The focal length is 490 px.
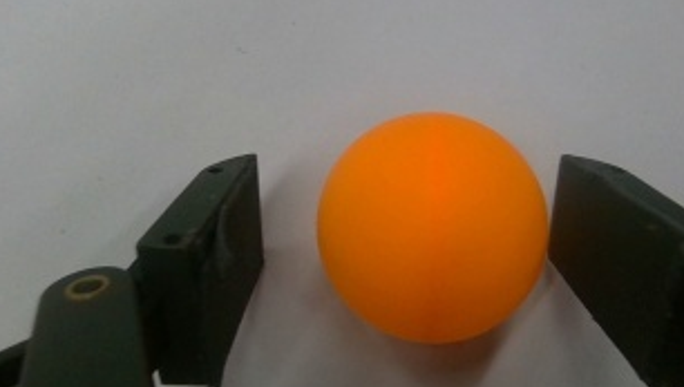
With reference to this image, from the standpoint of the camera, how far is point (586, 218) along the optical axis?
0.259ft

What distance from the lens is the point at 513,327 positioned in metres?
0.10

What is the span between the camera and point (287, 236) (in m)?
0.11

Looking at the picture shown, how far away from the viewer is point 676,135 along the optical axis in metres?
0.12

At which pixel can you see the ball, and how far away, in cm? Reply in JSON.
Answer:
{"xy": [432, 227], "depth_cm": 7.2}

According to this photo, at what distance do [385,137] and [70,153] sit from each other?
0.08 meters

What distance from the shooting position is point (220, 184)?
78 mm

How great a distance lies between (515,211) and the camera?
0.07 metres

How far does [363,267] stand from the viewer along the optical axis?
0.250 ft

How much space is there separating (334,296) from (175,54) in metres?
0.07

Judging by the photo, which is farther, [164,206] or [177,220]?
[164,206]

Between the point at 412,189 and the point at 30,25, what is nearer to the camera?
the point at 412,189

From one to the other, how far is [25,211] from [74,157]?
0.051 ft

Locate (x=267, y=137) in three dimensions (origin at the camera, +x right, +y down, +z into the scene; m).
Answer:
(-0.018, -0.013, 0.115)

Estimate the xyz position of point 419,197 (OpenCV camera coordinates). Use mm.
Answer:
(12, 1, 73)

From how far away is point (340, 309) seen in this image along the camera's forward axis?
100mm

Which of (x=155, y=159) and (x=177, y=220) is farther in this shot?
(x=155, y=159)
